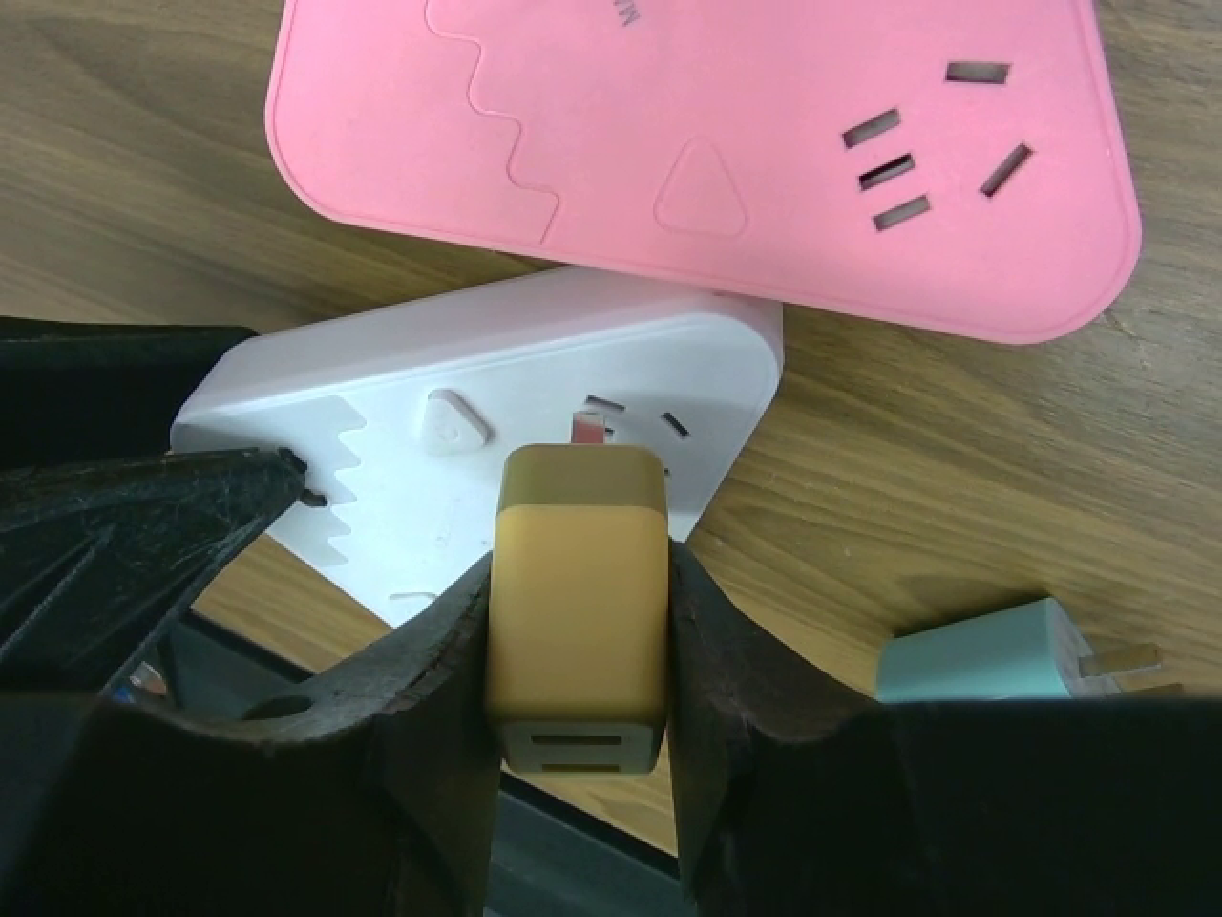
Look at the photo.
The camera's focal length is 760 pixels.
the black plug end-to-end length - No black plug in this image
